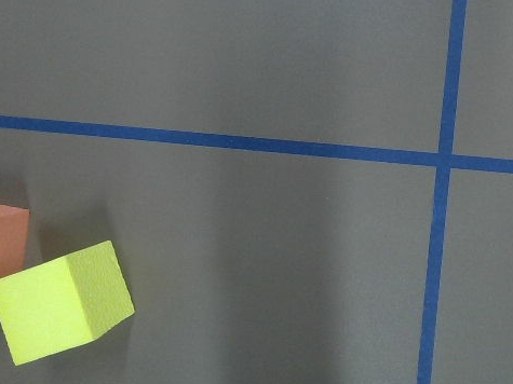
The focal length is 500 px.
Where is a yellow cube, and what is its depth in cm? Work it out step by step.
Pixel: (56, 306)
Edge pixels: (48, 262), (77, 345)
Apparent span = √((77 - 48)² + (345 - 262)²) = 88 px
Actual span ≈ 5.9 cm
Distance from the camera = focal length × actual span / apparent span = 500 × 5.9 / 88 = 33.5 cm
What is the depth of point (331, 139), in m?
0.37
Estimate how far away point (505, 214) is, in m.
0.36
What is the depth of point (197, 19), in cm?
38.6
